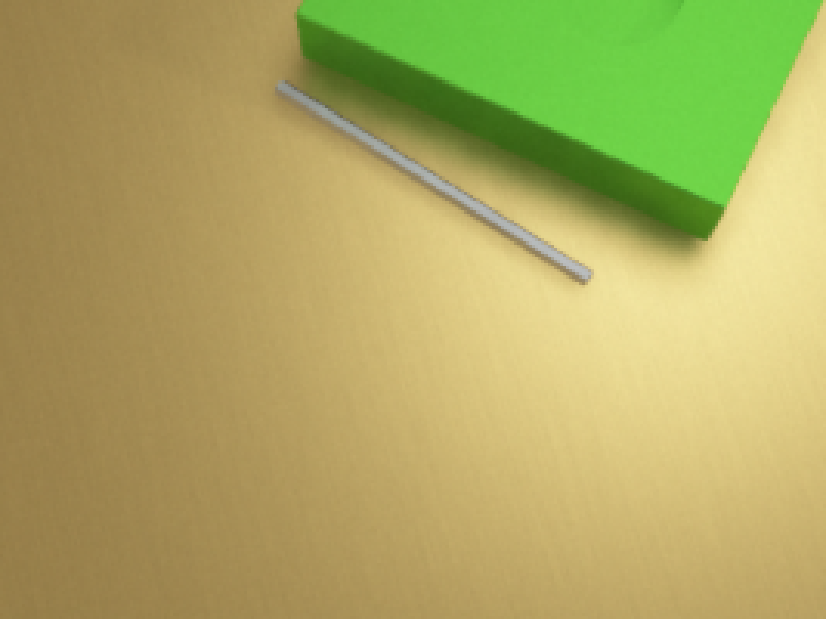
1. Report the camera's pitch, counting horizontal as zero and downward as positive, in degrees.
75°
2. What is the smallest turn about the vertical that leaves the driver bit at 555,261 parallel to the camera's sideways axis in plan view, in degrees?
33°
